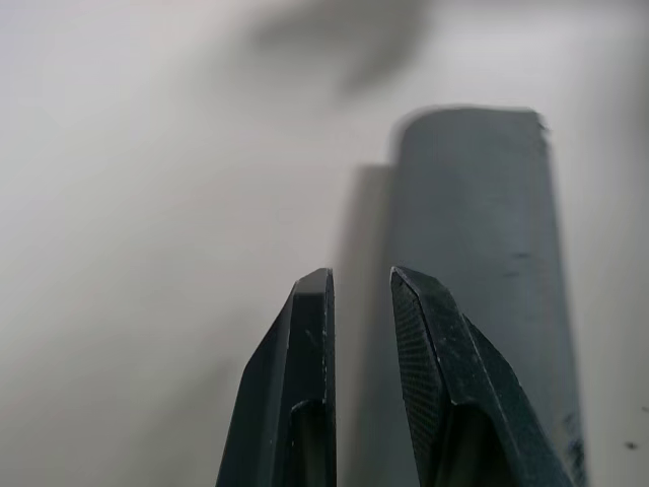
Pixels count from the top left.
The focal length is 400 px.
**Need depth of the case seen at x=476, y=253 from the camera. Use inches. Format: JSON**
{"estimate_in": 4.7}

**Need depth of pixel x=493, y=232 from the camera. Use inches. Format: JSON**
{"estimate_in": 4.9}

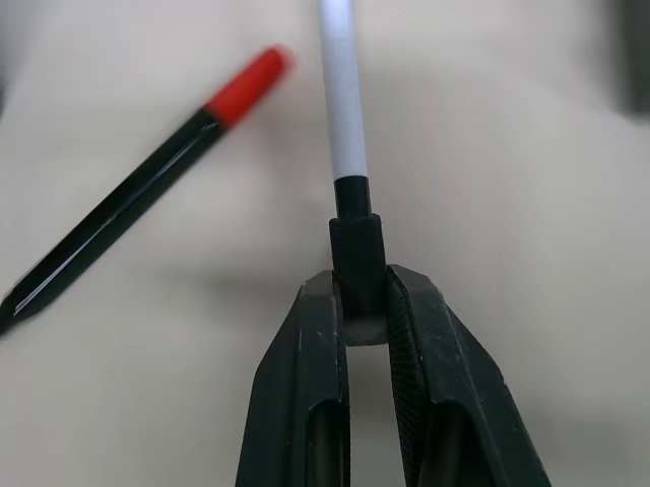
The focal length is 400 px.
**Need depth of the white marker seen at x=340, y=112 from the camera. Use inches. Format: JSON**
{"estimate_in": 3.9}

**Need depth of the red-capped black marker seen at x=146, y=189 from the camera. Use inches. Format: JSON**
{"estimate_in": 5.1}

